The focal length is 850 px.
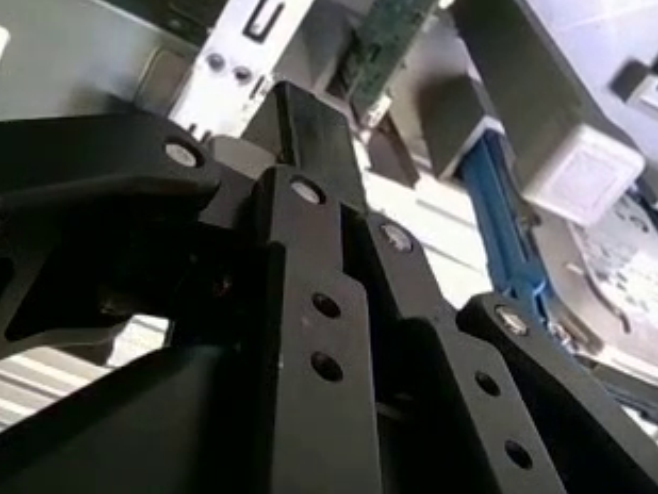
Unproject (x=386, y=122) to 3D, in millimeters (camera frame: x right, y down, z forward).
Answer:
(21, -47, 315)

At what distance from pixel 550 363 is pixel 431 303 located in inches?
0.68

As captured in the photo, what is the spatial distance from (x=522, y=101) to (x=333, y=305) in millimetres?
210

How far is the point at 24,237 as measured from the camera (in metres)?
0.089

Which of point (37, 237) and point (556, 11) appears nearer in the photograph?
point (37, 237)

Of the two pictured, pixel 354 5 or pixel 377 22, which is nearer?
pixel 377 22

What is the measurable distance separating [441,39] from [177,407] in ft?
1.036

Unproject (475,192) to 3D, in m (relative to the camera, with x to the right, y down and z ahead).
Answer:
(0.060, -0.023, 0.349)

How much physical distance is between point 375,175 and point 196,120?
8.8 cm

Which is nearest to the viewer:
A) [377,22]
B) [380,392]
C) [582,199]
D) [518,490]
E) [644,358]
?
[518,490]

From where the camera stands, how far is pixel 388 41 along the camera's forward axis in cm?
30.1

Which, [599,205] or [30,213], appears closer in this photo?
[30,213]

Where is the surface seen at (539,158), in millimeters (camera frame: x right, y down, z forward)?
(62, -26, 253)

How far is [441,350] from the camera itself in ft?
0.321

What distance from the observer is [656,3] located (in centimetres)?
36.3

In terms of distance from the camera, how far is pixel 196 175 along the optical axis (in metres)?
0.113

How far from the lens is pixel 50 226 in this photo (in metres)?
0.092

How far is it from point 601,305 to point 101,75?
0.630 ft

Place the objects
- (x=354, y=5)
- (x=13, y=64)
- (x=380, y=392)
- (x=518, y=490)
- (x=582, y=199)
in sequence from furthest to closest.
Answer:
(x=354, y=5) > (x=582, y=199) > (x=13, y=64) > (x=380, y=392) > (x=518, y=490)

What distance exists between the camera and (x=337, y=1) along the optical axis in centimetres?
35.4

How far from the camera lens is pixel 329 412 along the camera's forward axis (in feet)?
0.253

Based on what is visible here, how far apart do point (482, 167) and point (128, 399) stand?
11.38 inches

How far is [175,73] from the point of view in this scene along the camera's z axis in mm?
209
